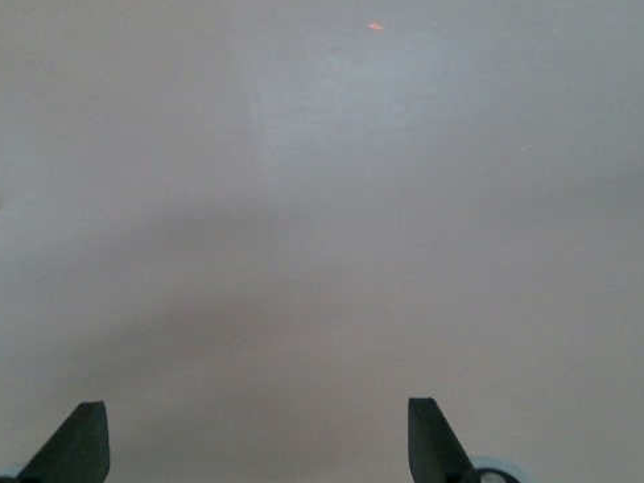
For this photo, is the spot at pixel (x=442, y=430) or the spot at pixel (x=85, y=379) closer to the camera? -> The spot at pixel (x=442, y=430).
For this photo, is the spot at pixel (x=93, y=420) or the spot at pixel (x=314, y=298) closer to the camera? -> The spot at pixel (x=93, y=420).
What is the distance between the camera and the spot at pixel (x=346, y=259)? -> Around 53.1 cm.
